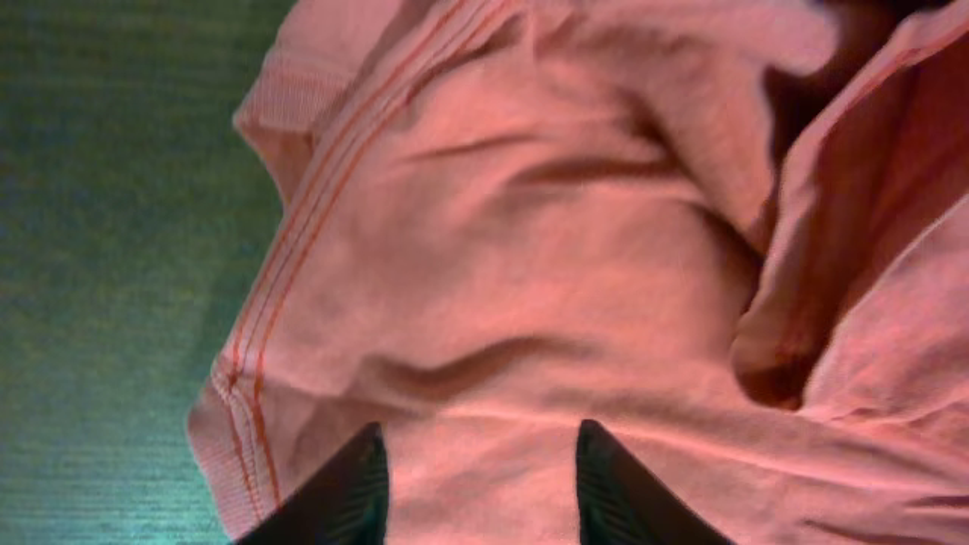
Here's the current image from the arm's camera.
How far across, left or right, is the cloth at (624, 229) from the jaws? Right: 40 mm
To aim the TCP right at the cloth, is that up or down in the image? Up
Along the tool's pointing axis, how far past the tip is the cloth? 61 mm
